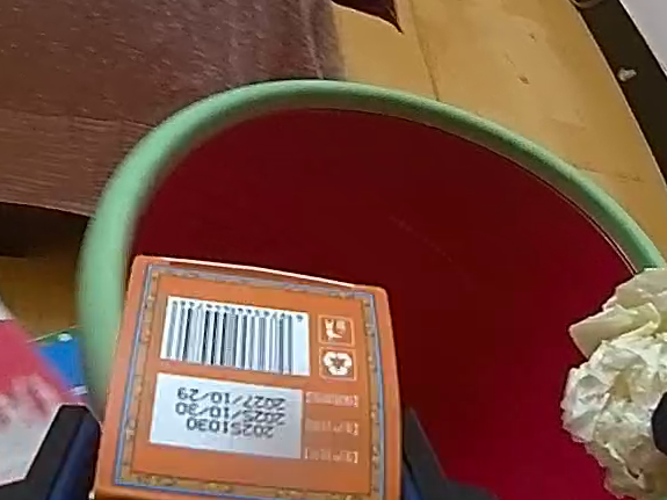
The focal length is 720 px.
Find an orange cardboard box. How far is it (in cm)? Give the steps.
Location: (251, 450)
Opposite edges: (105, 415), (399, 448)
Size in pixels = √((399 − 105)² + (448 − 415)²) = 296 px
Physical size ≈ 4.2 cm
Distance = focal length × physical size ÷ size in pixels = 720 × 4.2 ÷ 296 = 10.2 cm
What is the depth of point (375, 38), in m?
1.304
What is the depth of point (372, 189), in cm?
35.2
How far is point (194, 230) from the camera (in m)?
0.302
